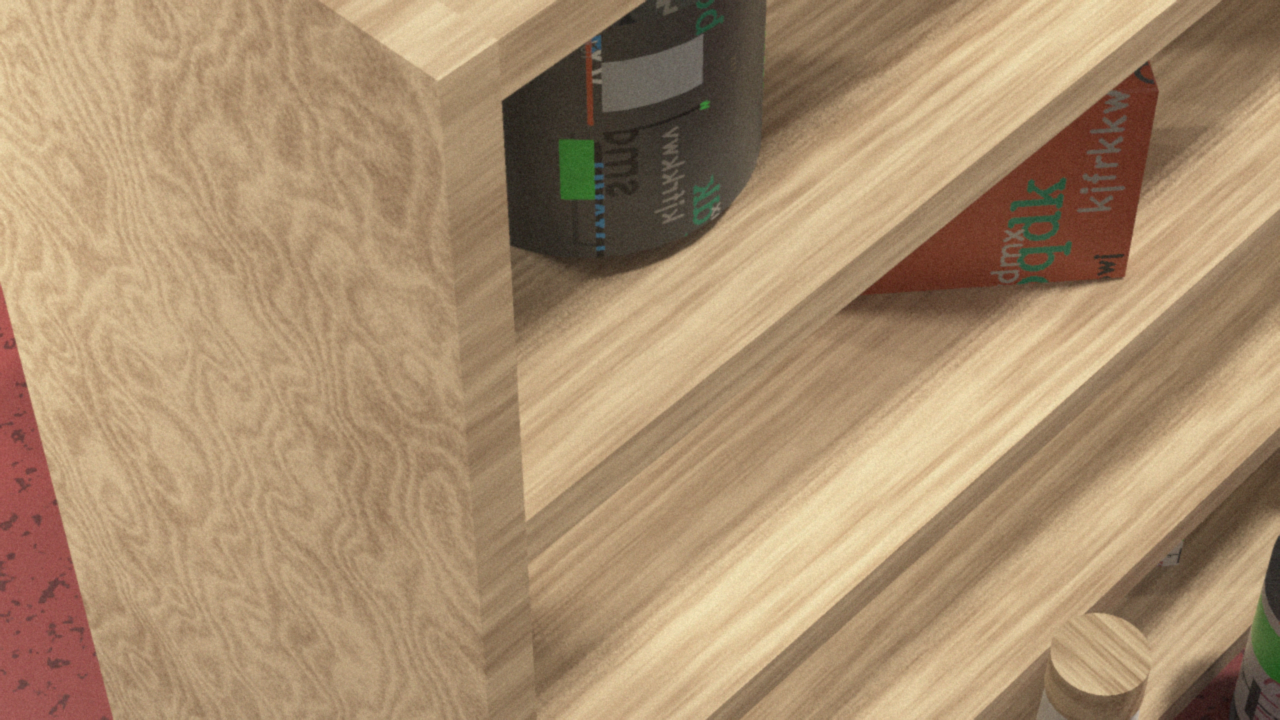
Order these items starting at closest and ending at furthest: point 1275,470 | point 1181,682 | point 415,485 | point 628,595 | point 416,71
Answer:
point 416,71 → point 415,485 → point 628,595 → point 1181,682 → point 1275,470

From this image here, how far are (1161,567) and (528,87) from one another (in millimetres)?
576

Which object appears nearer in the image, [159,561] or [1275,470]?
[159,561]

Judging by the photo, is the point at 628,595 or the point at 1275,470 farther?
the point at 1275,470

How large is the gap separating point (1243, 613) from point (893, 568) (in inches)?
14.42

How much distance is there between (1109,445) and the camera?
97.2 cm

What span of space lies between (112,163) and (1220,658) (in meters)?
0.609

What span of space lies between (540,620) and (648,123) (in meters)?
0.187

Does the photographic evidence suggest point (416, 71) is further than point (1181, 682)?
No

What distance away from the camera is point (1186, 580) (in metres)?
1.105

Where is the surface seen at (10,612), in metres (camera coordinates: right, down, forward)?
(-0.255, 0.102, 1.116)

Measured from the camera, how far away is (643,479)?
0.783m

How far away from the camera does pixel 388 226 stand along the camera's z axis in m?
0.530

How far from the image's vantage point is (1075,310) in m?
0.826

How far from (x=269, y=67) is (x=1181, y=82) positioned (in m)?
0.442

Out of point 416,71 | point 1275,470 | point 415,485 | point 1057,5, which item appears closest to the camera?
point 416,71

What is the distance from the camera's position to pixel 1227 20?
2.997ft

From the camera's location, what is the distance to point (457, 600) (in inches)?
23.89

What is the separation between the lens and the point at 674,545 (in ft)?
2.517

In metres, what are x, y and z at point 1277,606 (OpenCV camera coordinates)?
(0.232, 0.090, 1.001)

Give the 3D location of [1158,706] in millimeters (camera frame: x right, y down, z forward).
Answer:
(201, 134, 1065)

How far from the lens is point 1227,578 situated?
1.106 m

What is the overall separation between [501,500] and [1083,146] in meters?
0.277
